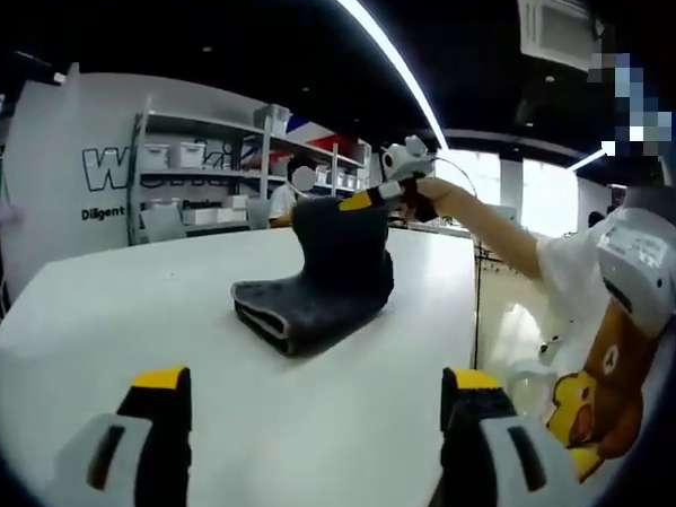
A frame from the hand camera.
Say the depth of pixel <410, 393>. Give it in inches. about 7.8 inches
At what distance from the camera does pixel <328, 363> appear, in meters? about 0.246 meters
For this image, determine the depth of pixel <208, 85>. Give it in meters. about 2.193 meters
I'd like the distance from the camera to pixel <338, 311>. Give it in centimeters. about 30.9 centimeters
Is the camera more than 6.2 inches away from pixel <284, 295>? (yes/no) yes
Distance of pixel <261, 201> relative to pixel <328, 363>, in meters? about 2.357 meters
